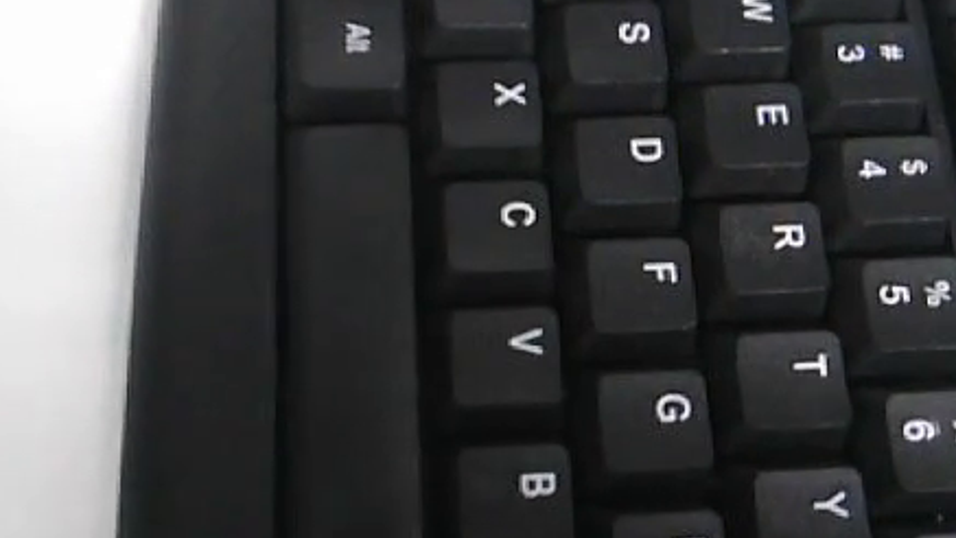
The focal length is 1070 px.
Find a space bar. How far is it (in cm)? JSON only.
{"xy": [353, 469], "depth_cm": 13.7}
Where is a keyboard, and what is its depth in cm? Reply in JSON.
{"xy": [683, 235], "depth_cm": 15.2}
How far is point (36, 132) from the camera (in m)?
0.165
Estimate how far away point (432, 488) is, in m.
0.137
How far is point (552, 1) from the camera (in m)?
0.161
